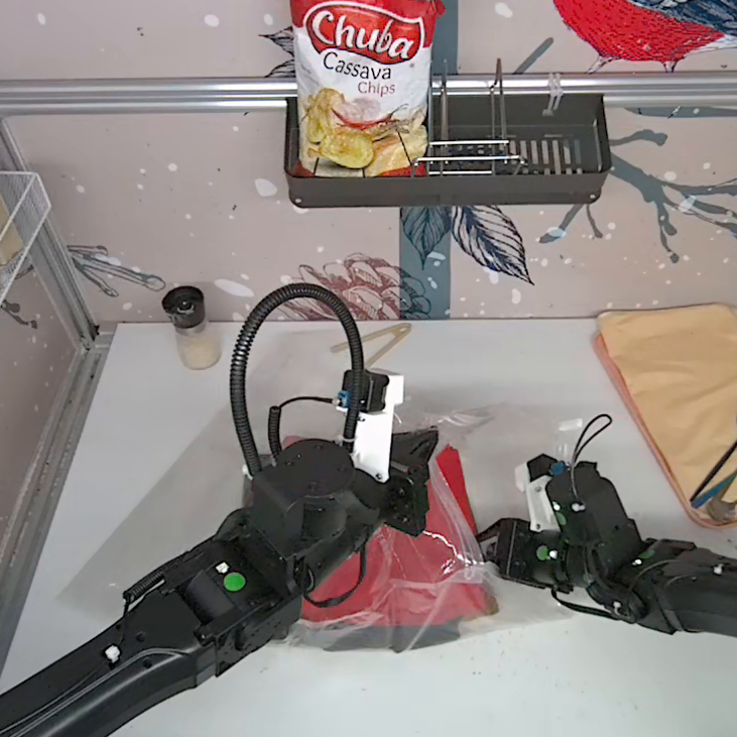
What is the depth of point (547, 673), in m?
0.87
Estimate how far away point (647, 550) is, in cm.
70.8
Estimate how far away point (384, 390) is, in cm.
60.9
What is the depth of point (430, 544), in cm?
76.4
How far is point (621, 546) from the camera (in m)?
0.72
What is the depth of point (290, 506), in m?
0.50
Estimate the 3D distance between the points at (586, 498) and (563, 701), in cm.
29.8
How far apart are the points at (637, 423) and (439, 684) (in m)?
0.48
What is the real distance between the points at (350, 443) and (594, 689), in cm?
48.1
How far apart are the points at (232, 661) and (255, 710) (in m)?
0.37
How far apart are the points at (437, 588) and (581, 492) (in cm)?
18.1
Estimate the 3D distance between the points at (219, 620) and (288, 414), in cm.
17.9
